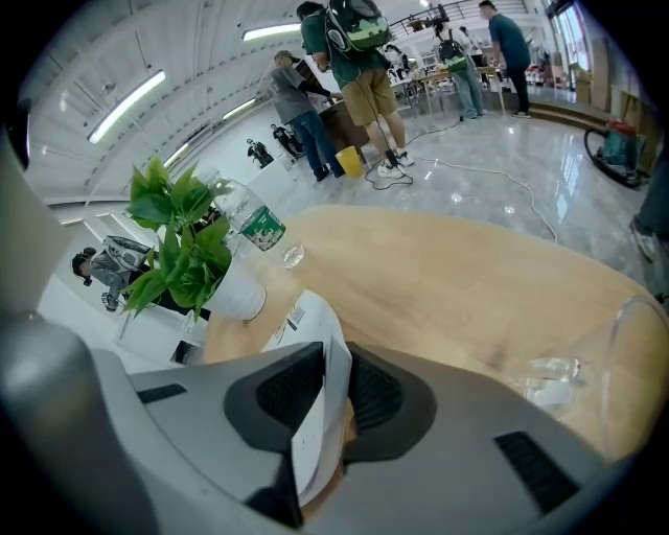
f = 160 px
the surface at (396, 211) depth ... 25.5 cm
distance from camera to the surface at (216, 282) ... 20.1 cm
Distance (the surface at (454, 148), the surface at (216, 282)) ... 197.7 cm
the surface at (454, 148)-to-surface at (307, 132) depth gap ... 45.7 cm
